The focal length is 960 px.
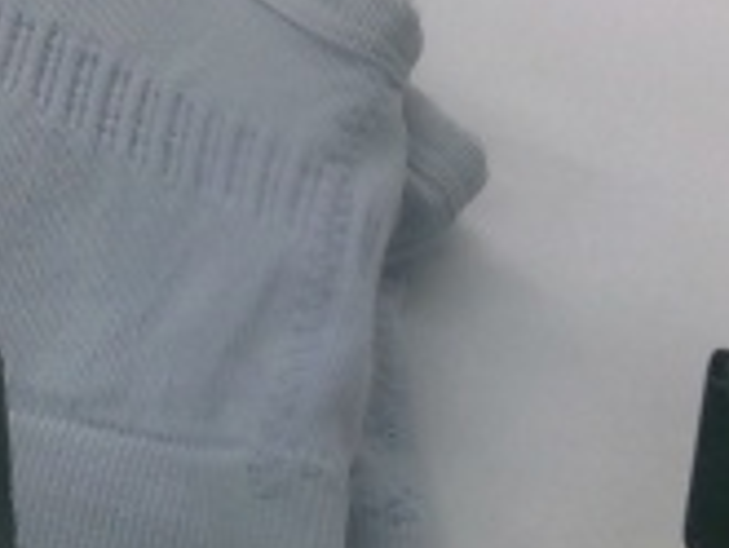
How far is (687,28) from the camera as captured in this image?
10.48 inches

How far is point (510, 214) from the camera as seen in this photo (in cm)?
21.9

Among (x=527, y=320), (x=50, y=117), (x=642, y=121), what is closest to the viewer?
(x=50, y=117)

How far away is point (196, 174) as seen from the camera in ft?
0.573

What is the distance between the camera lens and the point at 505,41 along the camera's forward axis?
0.871 feet

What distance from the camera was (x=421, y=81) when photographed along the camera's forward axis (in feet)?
0.837

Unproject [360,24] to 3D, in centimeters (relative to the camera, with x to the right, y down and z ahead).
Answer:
(-0.1, -4.8, 19.1)

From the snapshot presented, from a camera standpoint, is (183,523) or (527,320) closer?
(183,523)

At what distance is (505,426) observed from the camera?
179mm

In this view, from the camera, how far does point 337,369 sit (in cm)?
16.0

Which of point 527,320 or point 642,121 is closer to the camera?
point 527,320

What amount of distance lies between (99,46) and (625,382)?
0.117 meters

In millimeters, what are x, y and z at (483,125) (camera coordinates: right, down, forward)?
(28, -36, 241)

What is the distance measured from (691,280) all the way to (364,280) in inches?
2.89

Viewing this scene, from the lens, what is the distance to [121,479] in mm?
144

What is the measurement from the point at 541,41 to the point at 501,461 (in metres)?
0.133

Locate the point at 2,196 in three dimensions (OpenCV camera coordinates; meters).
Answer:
(-0.063, -0.013, 0.162)

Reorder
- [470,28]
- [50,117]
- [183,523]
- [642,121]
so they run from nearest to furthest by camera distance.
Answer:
[183,523]
[50,117]
[642,121]
[470,28]

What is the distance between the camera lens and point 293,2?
0.191m

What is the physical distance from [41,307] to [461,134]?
9.5cm

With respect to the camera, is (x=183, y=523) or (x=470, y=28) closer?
(x=183, y=523)

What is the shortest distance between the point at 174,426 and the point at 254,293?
0.091 feet

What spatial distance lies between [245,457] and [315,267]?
0.037 metres
